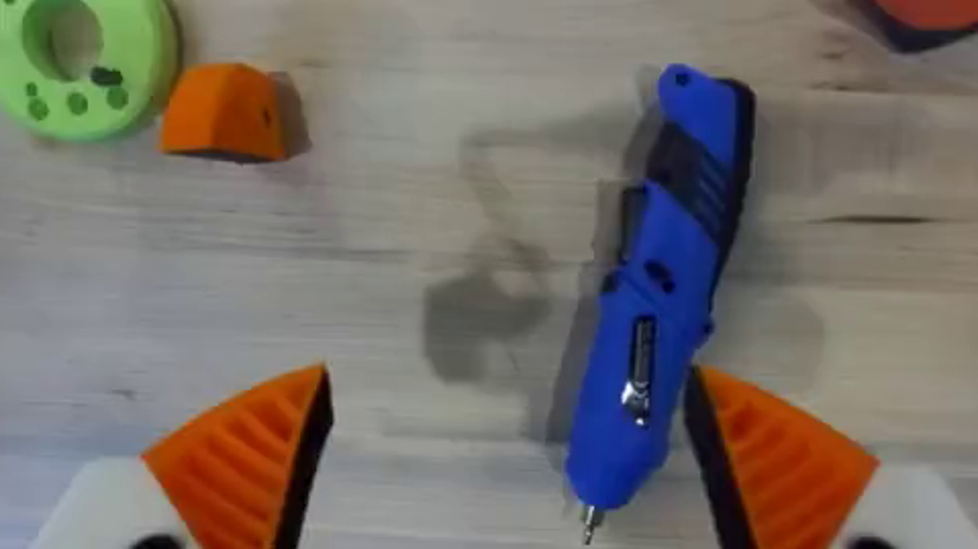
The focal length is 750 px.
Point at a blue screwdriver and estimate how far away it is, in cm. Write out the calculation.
Position in the image: (670, 305)
Edges: (602, 511), (717, 77)
Size in the image = √((717 − 602)² + (511 − 77)²) = 449 px
Real size ≈ 20.1 cm
Distance from the camera = focal length × real size ÷ size in the image = 750 × 20.1 ÷ 449 = 33.6 cm
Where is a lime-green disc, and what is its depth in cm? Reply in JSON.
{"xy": [72, 58], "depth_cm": 35.4}
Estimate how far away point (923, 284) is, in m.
0.36
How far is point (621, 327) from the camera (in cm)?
33.5
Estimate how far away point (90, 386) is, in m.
0.39
